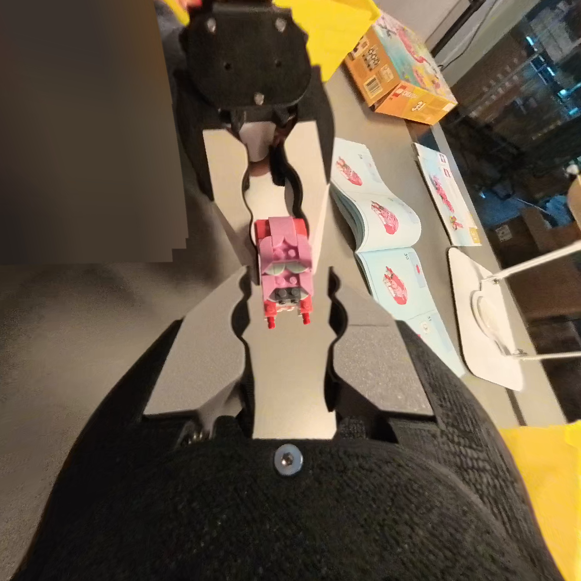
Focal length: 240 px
In camera coordinates, the surface at [363, 61] has a depth of 17.3 in.
Checking the booklet @ [393, 251] against the surface at [93, 282], the farther from the camera turns out to be the booklet @ [393, 251].
Of the orange box @ [399, 72] and the brick model @ [284, 267], the lower depth value goes to the brick model.
When the surface at [24, 308] and the yellow bin @ [333, 37] are compared by camera distance, the farther is the yellow bin @ [333, 37].
Looking through the camera, the surface at [178, 381] is about 2.8 in away.
Relative to the camera, the surface at [205, 362] sits at a depth of 3.0 in.
The range from the camera to the surface at [499, 177] is 123.3 in.
The surface at [145, 548] has a depth from the camera of 1.6 in.
